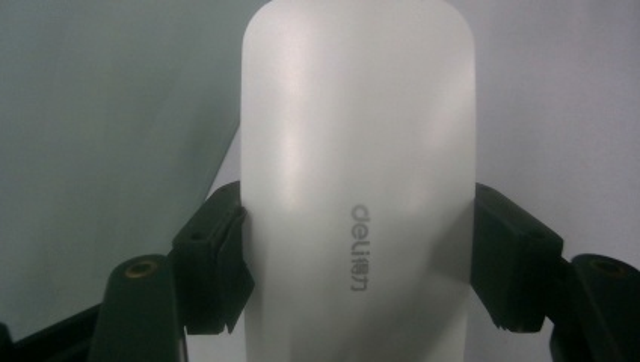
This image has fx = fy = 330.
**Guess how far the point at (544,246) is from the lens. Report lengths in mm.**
65mm

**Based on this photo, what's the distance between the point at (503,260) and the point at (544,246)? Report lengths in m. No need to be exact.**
0.01m

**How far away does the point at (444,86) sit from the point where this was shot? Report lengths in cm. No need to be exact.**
8cm

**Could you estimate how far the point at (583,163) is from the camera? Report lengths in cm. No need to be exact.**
15cm

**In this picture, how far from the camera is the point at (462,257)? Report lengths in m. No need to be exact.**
0.08m

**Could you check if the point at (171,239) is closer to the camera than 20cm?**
yes

